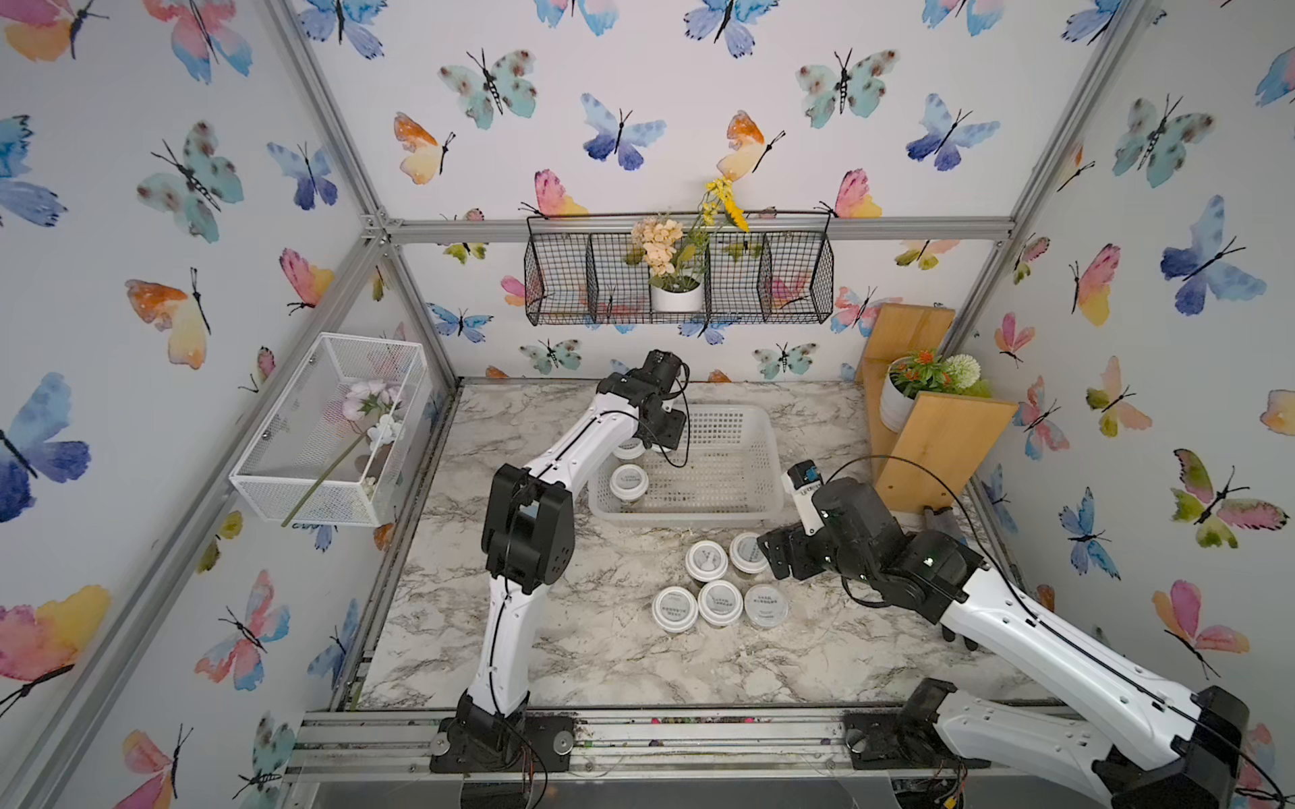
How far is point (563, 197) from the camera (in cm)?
93.7
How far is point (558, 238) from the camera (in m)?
0.952
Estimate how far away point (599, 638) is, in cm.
85.8
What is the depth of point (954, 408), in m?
0.807
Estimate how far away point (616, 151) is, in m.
0.874
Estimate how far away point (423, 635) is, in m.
0.859
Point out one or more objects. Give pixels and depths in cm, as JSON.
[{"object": "yogurt cup", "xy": [705, 560], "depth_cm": 87.1}, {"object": "wooden corner shelf", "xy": [942, 445], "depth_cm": 85.8}, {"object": "aluminium base rail", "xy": [575, 744], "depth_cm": 75.2}, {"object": "pink artificial flower stem", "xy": [371, 408], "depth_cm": 76.6}, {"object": "white pot green plant", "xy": [906, 376], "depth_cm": 94.3}, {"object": "yogurt cup without cap", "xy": [765, 605], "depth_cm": 83.8}]
